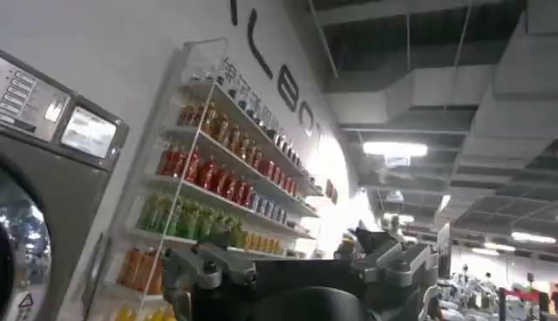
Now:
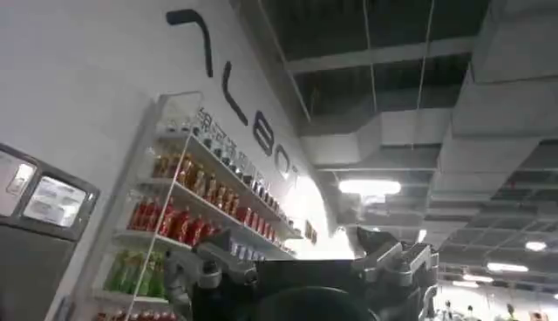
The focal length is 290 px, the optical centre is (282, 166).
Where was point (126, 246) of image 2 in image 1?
[155, 190]
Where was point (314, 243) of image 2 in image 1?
[334, 202]
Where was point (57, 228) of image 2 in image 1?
[92, 157]
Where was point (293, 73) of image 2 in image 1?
[321, 24]
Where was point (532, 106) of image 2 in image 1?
out of view
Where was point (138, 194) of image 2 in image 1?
[165, 141]
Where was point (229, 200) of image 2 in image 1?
[252, 152]
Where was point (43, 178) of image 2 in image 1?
[76, 108]
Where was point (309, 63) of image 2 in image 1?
[339, 12]
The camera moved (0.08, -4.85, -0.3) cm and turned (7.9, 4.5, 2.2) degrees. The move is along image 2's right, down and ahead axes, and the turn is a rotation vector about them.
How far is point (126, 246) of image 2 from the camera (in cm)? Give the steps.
Match in image 1: (155, 190)
Lens distortion: small
With the camera's turn undone = (155, 190) rotated by (-7.9, -4.5, -2.2) degrees = (125, 238)
Shift in y = 238 - 246 = -8 px, too small to triangulate
Depth by eye ≈ 168.8 cm
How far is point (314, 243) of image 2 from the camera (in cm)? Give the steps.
Match in image 1: (334, 202)
Lens distortion: small
With the camera's turn undone = (334, 202) rotated by (-7.9, -4.5, -2.2) degrees = (314, 241)
Shift in y = 241 - 243 = -2 px, too small to triangulate
Depth by eye ≈ 607.8 cm
